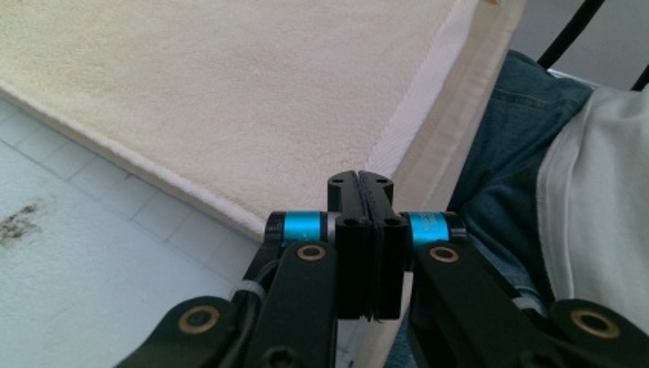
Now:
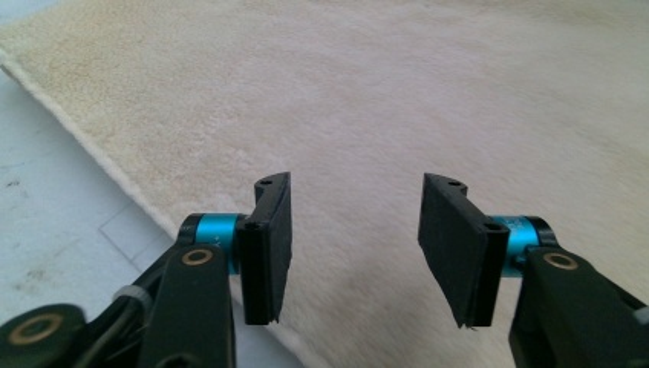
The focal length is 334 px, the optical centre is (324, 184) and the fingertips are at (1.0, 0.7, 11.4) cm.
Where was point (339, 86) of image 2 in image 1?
[180, 19]
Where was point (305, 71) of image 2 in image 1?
[155, 12]
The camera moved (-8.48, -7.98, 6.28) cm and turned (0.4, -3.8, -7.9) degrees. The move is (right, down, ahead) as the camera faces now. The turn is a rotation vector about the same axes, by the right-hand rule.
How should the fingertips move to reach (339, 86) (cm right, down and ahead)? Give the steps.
Same point in image 1: (180, 19)
Lens distortion: small
Without the rotation = (180, 19) rotated by (-0.4, 3.8, 7.9) degrees = (229, 9)
Parallax in x = 229 − 339 = -110 px
Pixels from centre = 229 − 324 = -95 px
Depth = (focal length × move right − pixels from centre × move ahead) ÷ parallax = (334 × (-8.48) − (-95) × 6.28) ÷ (-110) = (-2832.32 − (-596.6)) ÷ (-110) = -2235.72 ÷ (-110) = 20.3 cm
Right of the camera = (x − centre x) × depth ÷ focal length = (339 − 324) × 20.3 ÷ 334 = 0.9 cm
Down from the camera = (y − centre y) × depth ÷ focal length = (86 − 184) × 20.3 ÷ 334 = -6.0 cm
From the fingertips = (right, down, depth) − fingertips = (0.9, -6.0, 20.3) − (1.0, 0.7, 11.4) = (-0.1, -6.7, 8.9) cm
Would the fingertips close on that exact spot? no
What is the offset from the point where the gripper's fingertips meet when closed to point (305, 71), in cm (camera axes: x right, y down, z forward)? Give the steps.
Same point in image 1: (155, 12)
Lens distortion: small
Without the rotation = (155, 12) rotated by (-0.4, 3.8, 7.9) degrees = (206, 0)
Parallax in x = 206 − 305 = -99 px
Pixels from centre = 206 − 324 = -118 px
Depth = (focal length × move right − pixels from centre × move ahead) ÷ parallax = (334 × (-8.48) − (-118) × 6.28) ÷ (-99) = (-2832.32 − (-741.04)) ÷ (-99) = -2091.28 ÷ (-99) = 21.1 cm
Right of the camera = (x − centre x) × depth ÷ focal length = (305 − 324) × 21.1 ÷ 334 = -1.2 cm
Down from the camera = (y − centre y) × depth ÷ focal length = (71 − 184) × 21.1 ÷ 334 = -7.1 cm
From the fingertips = (right, down, depth) − fingertips = (-1.2, -7.1, 21.1) − (1.0, 0.7, 11.4) = (-2.2, -7.8, 9.7) cm
Would the fingertips close on that exact spot? no
